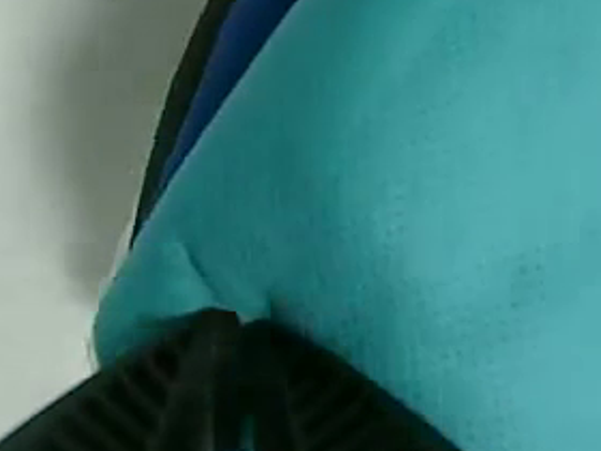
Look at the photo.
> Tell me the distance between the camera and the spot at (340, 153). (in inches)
4.7 in
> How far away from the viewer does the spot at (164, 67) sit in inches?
7.1 in
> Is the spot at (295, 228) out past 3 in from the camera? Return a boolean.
true
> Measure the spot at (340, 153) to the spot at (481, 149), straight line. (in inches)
0.7 in
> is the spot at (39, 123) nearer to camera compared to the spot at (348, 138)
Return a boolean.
false
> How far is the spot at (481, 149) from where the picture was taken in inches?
4.8 in
